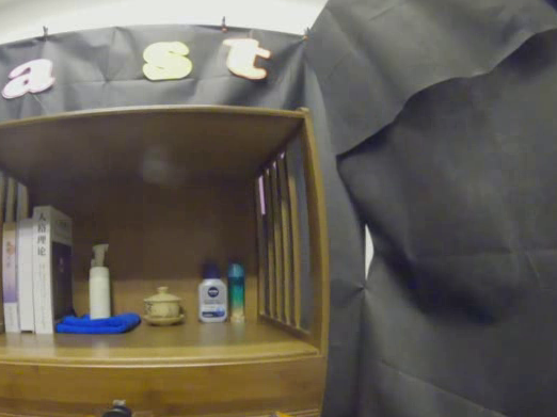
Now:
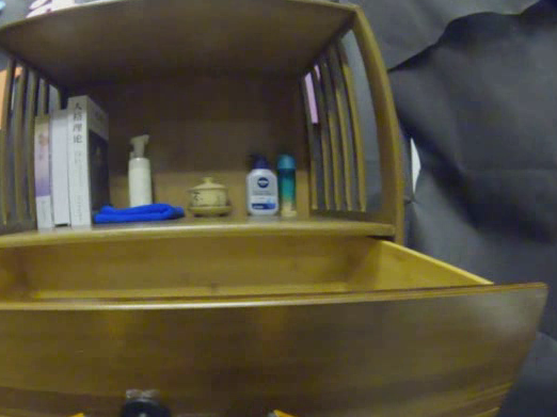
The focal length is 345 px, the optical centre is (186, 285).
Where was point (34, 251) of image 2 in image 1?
[0, 365]
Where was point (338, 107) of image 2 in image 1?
[283, 216]
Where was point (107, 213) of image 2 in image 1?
[68, 324]
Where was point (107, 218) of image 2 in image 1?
[68, 328]
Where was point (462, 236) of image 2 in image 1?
[410, 319]
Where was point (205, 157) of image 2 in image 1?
[161, 264]
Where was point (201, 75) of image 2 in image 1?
[159, 180]
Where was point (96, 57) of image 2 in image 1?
[60, 164]
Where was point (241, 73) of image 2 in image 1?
[197, 178]
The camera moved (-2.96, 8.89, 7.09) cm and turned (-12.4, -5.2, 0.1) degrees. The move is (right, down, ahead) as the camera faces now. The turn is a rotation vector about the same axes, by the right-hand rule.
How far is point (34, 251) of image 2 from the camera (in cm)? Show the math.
Match in image 1: (0, 365)
Lens distortion: too large to triangulate
Depth by eye ≈ 44.7 cm
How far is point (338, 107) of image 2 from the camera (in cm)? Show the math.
Match in image 1: (283, 216)
Lens distortion: too large to triangulate
Depth by eye ≈ 44.4 cm
